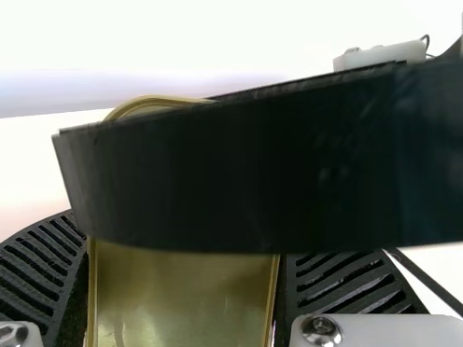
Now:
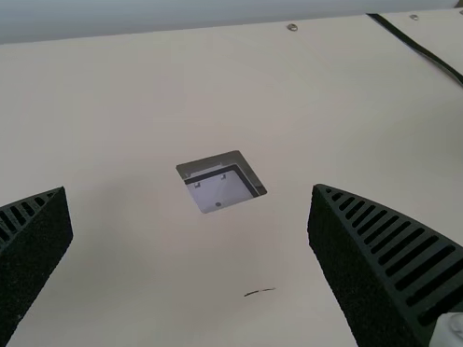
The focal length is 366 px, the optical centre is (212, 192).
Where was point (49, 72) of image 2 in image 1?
out of view
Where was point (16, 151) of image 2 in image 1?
out of view
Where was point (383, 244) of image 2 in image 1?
on the gripper
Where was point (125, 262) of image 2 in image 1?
out of view
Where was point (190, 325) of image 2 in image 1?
out of view
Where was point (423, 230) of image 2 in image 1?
on the gripper
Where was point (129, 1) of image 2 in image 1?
out of view
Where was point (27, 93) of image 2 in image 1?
out of view
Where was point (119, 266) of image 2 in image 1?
out of view
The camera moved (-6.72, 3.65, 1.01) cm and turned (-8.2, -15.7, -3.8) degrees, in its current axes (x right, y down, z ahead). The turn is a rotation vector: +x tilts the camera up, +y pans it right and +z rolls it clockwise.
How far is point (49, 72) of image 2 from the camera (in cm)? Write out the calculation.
In image 1: out of view, so can't triangulate
Depth by eye ≈ 34.2 cm
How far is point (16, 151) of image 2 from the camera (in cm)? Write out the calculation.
In image 1: out of view, so can't triangulate
Depth by eye ≈ 27.9 cm
